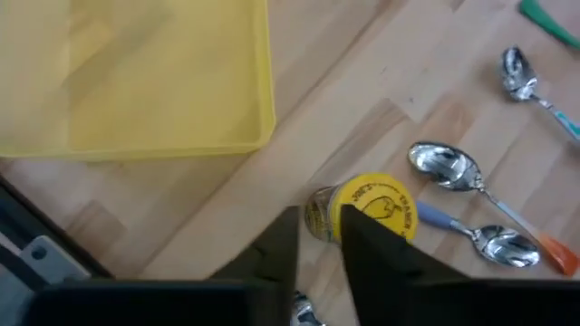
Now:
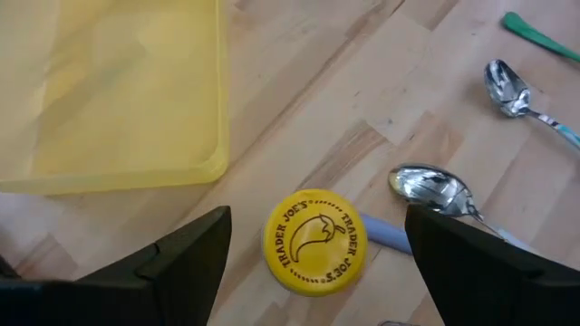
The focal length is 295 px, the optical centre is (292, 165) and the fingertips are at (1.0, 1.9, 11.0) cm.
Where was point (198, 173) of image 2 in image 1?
[240, 148]
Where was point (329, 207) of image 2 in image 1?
[389, 189]
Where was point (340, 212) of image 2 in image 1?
[398, 193]
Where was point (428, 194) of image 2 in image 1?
[438, 167]
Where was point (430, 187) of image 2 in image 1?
[440, 162]
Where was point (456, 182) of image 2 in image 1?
[465, 158]
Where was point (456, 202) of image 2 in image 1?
[465, 176]
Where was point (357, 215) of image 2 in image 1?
[410, 196]
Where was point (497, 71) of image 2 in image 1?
[513, 62]
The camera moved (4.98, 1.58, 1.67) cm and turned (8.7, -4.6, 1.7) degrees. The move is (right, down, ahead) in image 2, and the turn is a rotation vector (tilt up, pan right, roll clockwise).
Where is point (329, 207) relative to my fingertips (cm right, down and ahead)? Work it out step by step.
In image 1: (389, 189)
Lens distortion: small
With the camera's turn undone = (389, 189) rotated by (-8.7, 4.6, -1.7) degrees = (420, 233)
Shift in x = 420 − 329 = 91 px
Pixels from centre = 420 − 292 = 128 px
Depth = (focal length × move right − pixels from centre × move ahead) ÷ shift = (295 × 4.98 − 128 × 1.67) ÷ 91 = (1469.1 − 213.76) ÷ 91 = 1255.34 ÷ 91 = 13.8 cm
Right of the camera = (x − centre x) × depth ÷ focal length = (329 − 292) × 13.8 ÷ 295 = 1.7 cm
Down from the camera = (y − centre y) × depth ÷ focal length = (207 − 165) × 13.8 ÷ 295 = 2.0 cm
From the fingertips = (right, down, depth) − fingertips = (1.7, 2.0, 13.8) − (1.0, 1.9, 11.0) = (0.7, 0.1, 2.8) cm
Between the fingers? no
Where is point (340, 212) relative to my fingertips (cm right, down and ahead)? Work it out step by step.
In image 1: (398, 193)
Lens distortion: small
With the camera's turn undone = (398, 193) rotated by (-8.7, 4.6, -1.7) degrees = (430, 237)
Shift in x = 430 − 340 = 90 px
Pixels from centre = 430 − 292 = 138 px
Depth = (focal length × move right − pixels from centre × move ahead) ÷ shift = (295 × 4.98 − 138 × 1.67) ÷ 90 = (1469.1 − 230.46) ÷ 90 = 1238.64 ÷ 90 = 13.8 cm
Right of the camera = (x − centre x) × depth ÷ focal length = (340 − 292) × 13.8 ÷ 295 = 2.2 cm
Down from the camera = (y − centre y) × depth ÷ focal length = (212 − 165) × 13.8 ÷ 295 = 2.2 cm
From the fingertips = (right, down, depth) − fingertips = (2.2, 2.2, 13.8) − (1.0, 1.9, 11.0) = (1.2, 0.3, 2.8) cm
Between the fingers? no
